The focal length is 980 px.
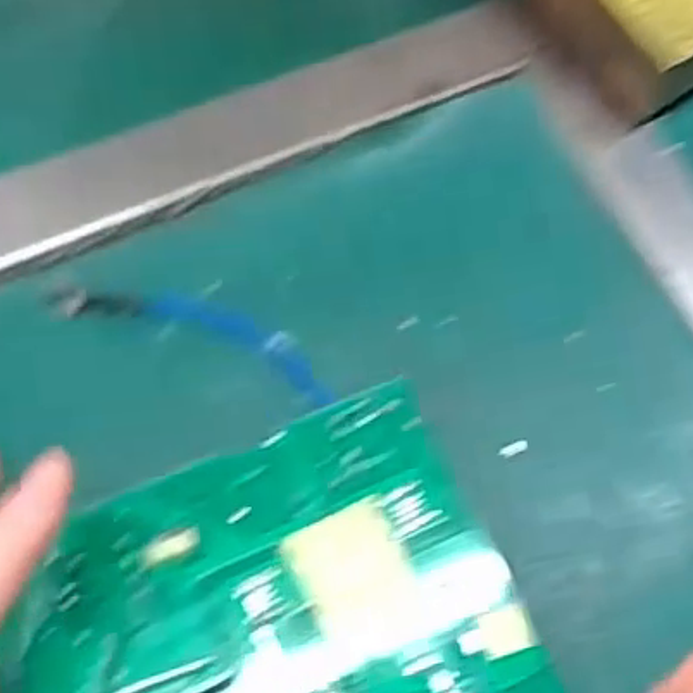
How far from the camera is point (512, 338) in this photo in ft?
1.056

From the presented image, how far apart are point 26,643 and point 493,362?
0.161 m

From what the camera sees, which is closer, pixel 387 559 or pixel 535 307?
pixel 387 559

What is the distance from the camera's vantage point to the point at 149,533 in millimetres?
274

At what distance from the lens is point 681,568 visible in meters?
0.291

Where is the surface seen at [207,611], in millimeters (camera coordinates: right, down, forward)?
(-37, 72, 267)

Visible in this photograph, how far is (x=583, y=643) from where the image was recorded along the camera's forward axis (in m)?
0.282

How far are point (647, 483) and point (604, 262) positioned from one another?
0.254ft

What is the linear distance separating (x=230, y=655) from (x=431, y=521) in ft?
0.215

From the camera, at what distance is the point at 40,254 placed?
333 mm

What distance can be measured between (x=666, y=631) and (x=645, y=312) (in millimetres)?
106

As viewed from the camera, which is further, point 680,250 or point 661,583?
point 680,250

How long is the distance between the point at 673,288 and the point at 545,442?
2.82 inches

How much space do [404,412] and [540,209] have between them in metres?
0.098

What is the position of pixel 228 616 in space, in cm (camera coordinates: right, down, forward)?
(-3.2, 7.3, 26.6)

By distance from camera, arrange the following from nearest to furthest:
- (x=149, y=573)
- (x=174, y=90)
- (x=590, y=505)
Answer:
(x=149, y=573) → (x=590, y=505) → (x=174, y=90)

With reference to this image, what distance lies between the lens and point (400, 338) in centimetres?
32.4

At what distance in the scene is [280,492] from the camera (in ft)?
0.914

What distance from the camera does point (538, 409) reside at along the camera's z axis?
31.3 cm

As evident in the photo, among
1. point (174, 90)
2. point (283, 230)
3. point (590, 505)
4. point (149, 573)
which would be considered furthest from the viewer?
point (174, 90)

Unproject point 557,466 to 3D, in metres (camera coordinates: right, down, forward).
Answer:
(0.068, 0.039, 0.306)

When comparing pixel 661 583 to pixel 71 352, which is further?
pixel 71 352

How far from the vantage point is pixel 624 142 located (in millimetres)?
346
